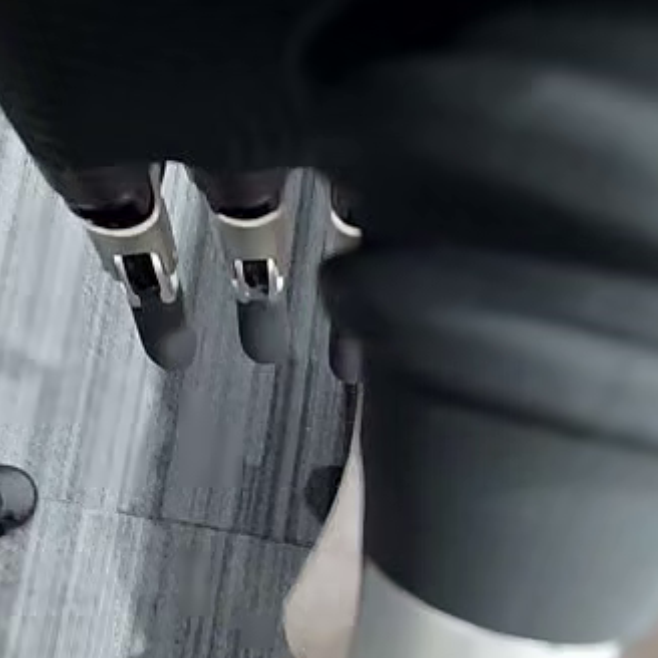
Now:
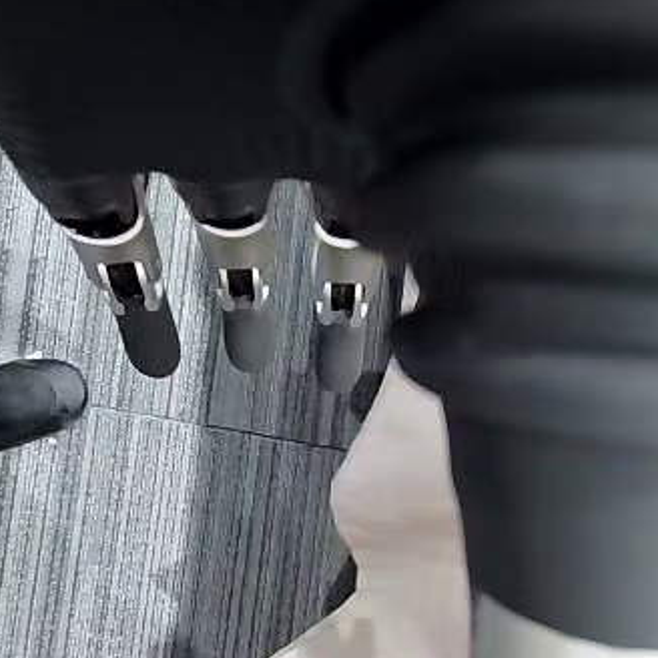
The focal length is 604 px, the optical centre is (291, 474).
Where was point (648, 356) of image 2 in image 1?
on the gripper
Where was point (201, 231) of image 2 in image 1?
moved
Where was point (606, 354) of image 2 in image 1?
on the gripper
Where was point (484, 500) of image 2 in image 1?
on the gripper
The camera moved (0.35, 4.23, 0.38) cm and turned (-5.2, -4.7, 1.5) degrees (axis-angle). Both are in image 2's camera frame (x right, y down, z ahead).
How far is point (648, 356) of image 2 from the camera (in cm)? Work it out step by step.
Same point in image 1: it moves with the camera, so can't triangulate
Depth ~ 4.8 cm
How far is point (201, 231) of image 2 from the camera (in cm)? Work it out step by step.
Same point in image 1: it moved, so can't triangulate
Depth ~ 15.2 cm
